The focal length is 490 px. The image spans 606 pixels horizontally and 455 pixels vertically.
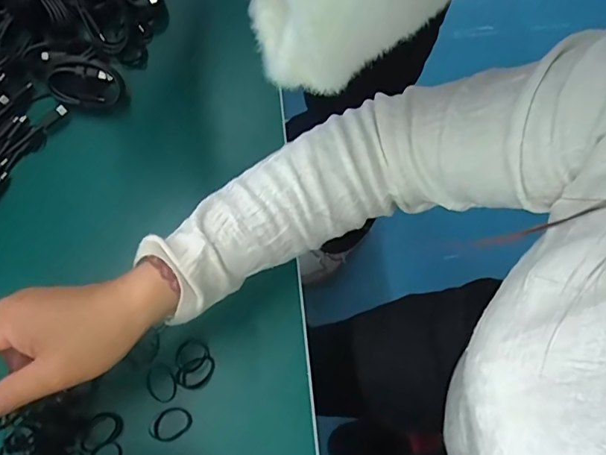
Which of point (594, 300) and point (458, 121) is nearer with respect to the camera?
point (594, 300)

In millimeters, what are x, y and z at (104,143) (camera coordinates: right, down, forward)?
(-189, -80, 462)

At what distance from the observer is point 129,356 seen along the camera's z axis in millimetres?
389

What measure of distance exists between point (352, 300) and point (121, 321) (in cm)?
87.4

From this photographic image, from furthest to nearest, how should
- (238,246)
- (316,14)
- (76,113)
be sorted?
(76,113) → (238,246) → (316,14)

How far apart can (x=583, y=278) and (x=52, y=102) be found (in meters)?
0.451

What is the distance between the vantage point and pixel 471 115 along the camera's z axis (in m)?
0.280

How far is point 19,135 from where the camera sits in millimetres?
445

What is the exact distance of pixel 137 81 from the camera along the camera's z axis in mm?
466

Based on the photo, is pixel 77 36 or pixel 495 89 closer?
pixel 495 89

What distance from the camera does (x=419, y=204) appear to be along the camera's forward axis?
0.355m

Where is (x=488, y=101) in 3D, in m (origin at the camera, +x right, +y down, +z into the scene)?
(0.105, -0.071, 0.274)

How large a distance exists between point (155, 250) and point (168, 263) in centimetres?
1.4

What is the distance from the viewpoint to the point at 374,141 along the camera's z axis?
1.071 feet

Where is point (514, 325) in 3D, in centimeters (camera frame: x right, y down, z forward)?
(11.1, 5.1, 25.3)

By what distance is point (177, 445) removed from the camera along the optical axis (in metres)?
0.371

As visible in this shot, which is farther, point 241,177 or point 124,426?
point 124,426

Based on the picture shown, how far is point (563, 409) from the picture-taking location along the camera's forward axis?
0.218 m

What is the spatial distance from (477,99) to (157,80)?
30.5cm

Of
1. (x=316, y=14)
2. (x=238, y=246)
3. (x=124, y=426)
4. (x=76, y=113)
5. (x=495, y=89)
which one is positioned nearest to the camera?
(x=316, y=14)

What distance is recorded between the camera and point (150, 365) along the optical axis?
0.387 meters

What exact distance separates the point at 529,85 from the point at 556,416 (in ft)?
0.536

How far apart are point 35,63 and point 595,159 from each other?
47.8cm
